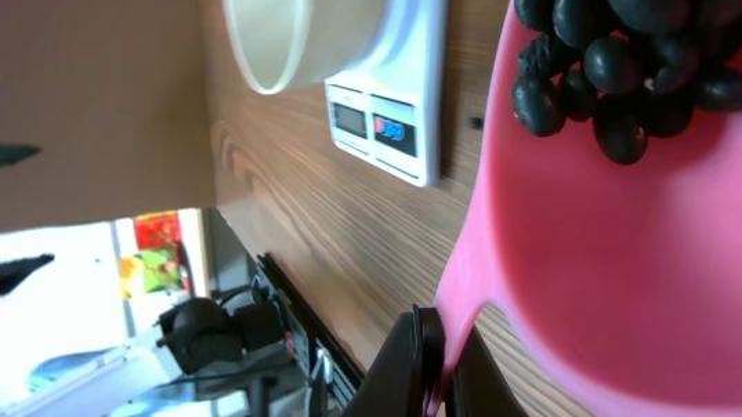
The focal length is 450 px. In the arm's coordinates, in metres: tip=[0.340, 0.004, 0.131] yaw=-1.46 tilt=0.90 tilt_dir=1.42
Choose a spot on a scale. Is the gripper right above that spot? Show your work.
Scale: pixel (384, 93)
Spot straight below the gripper: (711, 203)
Offset right in the image ≈ -0.223 m
Offset up in the image ≈ 0.034 m
Image right, in the arm's axes = (cos(yaw), sin(yaw)) = (cos(-1.46), sin(-1.46)) = (0.111, -0.994)
Image up, in the arm's axes = (-sin(yaw), cos(yaw)) = (0.994, 0.111)
Move = offset right × image right + offset up × image up = -0.223 × (0.111, -0.994) + 0.034 × (0.994, 0.111) = (0.009, 0.225) m
New position = tip + move = (0.340, 0.004) + (0.009, 0.225) = (0.349, 0.229) m
Length of the move = √(0.009² + 0.225²) = 0.225 m
Lined up (within 0.02 m)? 0.225 ≥ 0.02, so no
